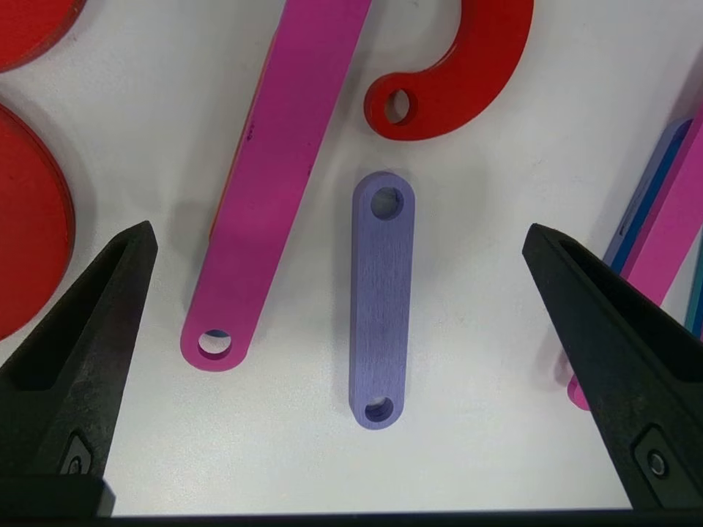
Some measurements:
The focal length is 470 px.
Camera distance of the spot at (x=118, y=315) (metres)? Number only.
0.090

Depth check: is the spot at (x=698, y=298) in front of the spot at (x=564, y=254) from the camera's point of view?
no

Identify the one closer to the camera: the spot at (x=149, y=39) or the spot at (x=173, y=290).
spot at (x=149, y=39)

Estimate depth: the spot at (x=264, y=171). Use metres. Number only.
0.122

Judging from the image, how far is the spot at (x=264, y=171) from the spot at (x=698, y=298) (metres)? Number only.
0.177

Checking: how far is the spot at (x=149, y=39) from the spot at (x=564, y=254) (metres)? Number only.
0.112

